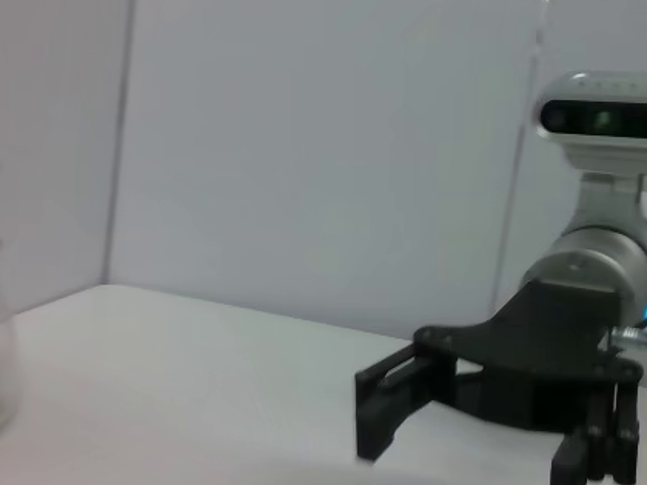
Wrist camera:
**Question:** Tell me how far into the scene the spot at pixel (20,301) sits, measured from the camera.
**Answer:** ~84.4 centimetres.

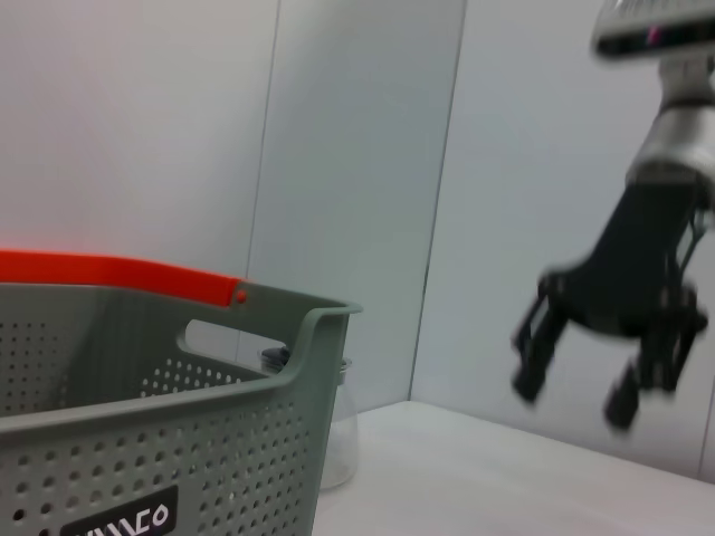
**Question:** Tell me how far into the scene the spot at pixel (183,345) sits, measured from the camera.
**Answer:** ~53.2 centimetres.

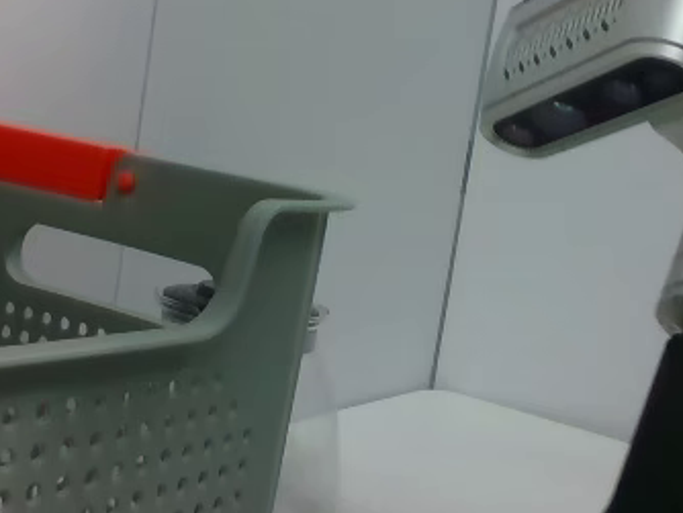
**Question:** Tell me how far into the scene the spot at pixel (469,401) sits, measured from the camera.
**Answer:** ~100.9 centimetres.

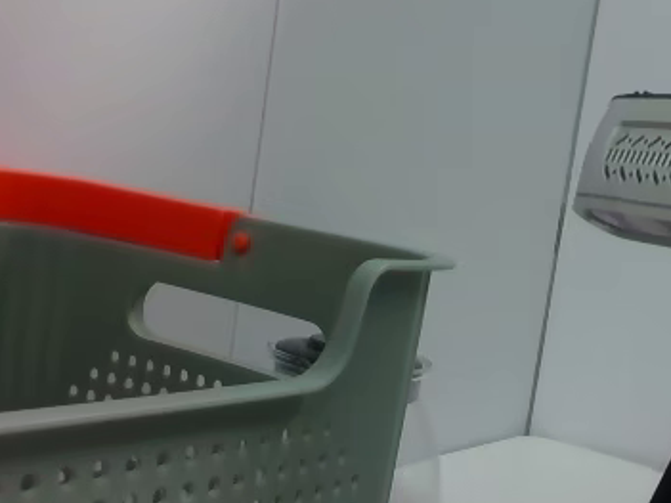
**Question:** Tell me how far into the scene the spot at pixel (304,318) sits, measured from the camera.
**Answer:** ~47.3 centimetres.

